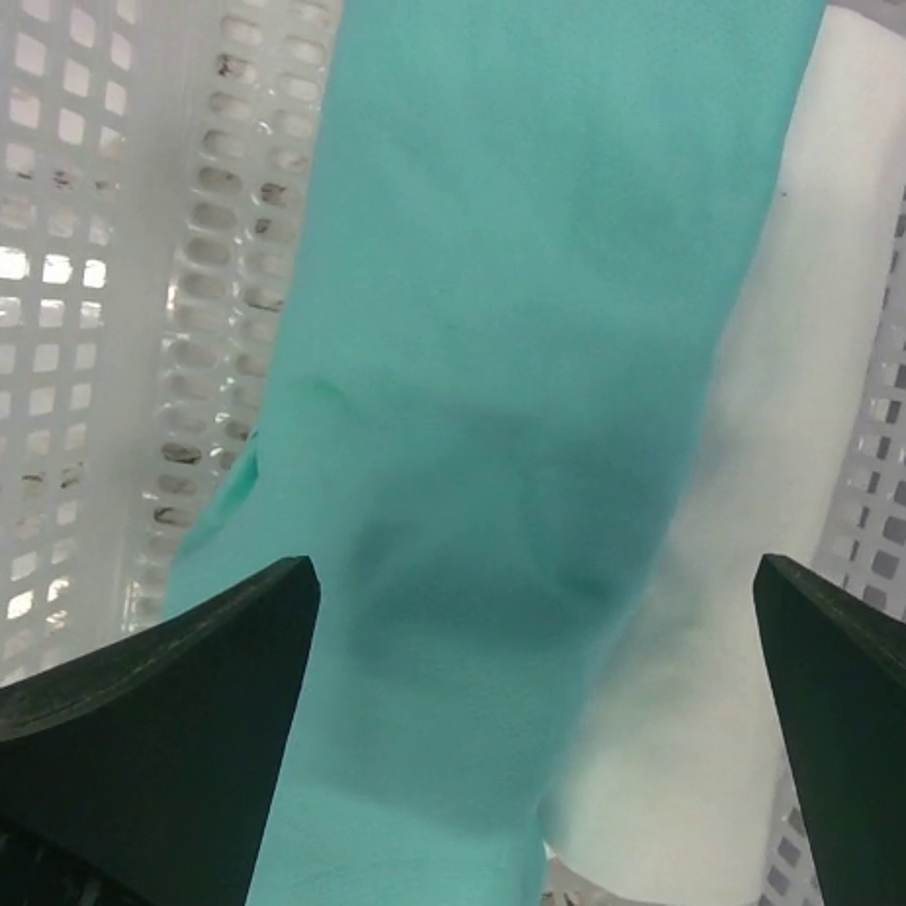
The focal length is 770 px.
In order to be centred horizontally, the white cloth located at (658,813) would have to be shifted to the left.
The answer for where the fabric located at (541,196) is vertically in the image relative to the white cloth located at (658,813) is up.
